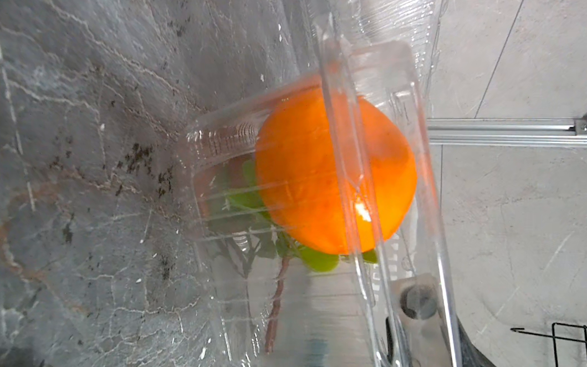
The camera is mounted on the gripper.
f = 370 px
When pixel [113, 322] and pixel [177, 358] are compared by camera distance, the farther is pixel [177, 358].
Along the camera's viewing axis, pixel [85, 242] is ten centimetres out.
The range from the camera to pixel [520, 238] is seventy-one centimetres.
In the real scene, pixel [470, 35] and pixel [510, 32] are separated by five centimetres, point to point.
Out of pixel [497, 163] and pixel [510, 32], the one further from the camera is pixel [497, 163].
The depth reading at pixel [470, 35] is fifty-nine centimetres.
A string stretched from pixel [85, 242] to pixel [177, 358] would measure eight centimetres.
